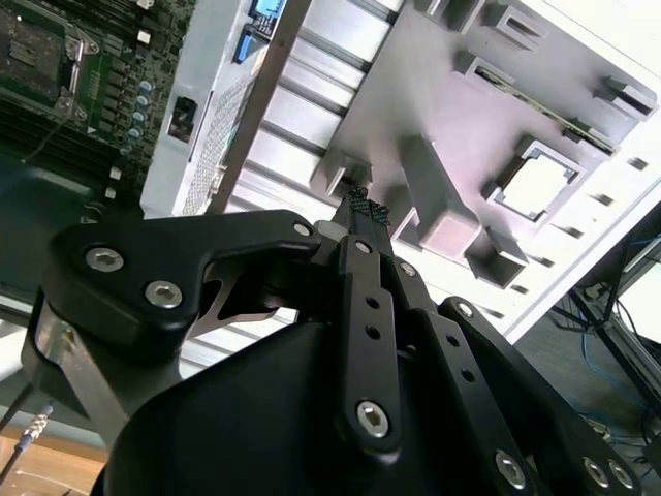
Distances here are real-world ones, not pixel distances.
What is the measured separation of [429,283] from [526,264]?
4.03 inches

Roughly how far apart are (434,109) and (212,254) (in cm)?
29.4

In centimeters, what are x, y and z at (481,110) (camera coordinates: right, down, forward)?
(12.5, -11.1, 33.4)

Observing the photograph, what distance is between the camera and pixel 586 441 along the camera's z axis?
0.275ft

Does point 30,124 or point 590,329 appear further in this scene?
point 590,329

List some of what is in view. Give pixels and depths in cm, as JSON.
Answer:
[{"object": "tray", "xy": [413, 93], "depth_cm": 32.9}]

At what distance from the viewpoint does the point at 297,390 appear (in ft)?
0.232

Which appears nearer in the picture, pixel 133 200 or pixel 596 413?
pixel 133 200

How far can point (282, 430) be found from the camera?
0.063m

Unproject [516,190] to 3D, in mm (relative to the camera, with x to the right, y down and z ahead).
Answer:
(163, -48, 354)

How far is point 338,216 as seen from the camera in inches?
6.31

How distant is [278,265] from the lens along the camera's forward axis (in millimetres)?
107

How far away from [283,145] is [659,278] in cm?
142.8

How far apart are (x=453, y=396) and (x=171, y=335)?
5.2 cm

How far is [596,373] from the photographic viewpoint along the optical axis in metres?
1.692

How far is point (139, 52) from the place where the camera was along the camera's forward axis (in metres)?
0.303

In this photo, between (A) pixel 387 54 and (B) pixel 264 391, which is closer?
(B) pixel 264 391

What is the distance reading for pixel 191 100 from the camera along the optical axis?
0.177 meters
